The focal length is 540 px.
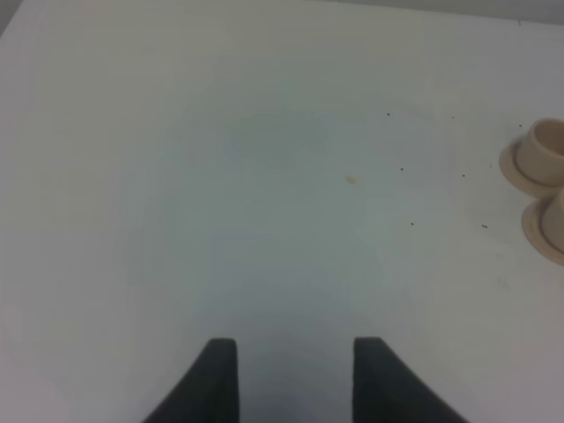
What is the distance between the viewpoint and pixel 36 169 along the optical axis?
34.7 centimetres

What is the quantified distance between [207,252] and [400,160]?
147 mm

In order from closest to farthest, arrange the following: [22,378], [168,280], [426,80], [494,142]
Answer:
[22,378] < [168,280] < [494,142] < [426,80]

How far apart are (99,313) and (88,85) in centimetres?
18.3

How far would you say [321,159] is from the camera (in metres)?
0.367

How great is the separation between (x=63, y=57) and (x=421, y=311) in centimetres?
31.5

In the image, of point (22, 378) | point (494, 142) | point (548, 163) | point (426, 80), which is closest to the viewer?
point (22, 378)

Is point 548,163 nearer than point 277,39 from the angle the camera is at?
Yes

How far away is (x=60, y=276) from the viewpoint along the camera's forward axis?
30.3 cm

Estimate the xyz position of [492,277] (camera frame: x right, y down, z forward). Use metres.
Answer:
(0.122, 0.038, 0.320)

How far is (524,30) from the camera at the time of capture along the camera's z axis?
47.8 cm

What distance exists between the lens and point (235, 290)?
0.998ft

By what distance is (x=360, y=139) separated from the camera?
380 mm

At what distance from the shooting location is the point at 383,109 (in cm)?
40.1

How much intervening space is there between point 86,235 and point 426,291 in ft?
0.650

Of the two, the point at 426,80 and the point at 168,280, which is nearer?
the point at 168,280

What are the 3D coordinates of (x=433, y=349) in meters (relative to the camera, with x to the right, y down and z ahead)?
(0.080, 0.073, 0.291)

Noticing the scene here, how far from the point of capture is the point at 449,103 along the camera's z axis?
41.0 centimetres

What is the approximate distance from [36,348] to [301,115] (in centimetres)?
22.6

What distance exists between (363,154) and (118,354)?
20.1cm

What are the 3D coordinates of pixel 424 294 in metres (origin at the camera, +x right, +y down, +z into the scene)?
(0.080, 0.047, 0.310)

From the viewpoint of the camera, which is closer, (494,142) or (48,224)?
(48,224)

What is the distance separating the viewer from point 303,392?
273 mm
